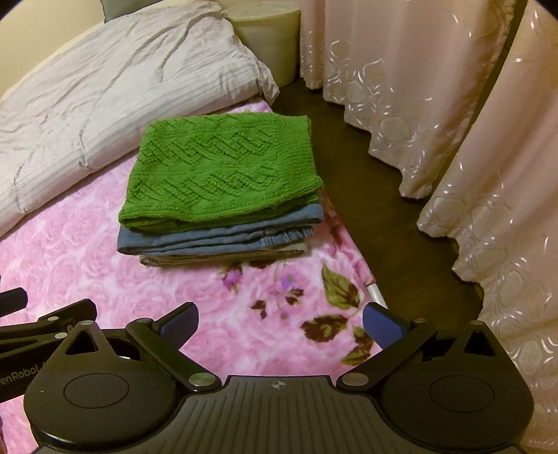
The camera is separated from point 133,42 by 26.7 inches.
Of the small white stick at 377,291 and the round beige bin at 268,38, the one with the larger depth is the round beige bin.
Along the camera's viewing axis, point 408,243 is 37.5 inches out.
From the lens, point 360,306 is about 14.3 inches away.
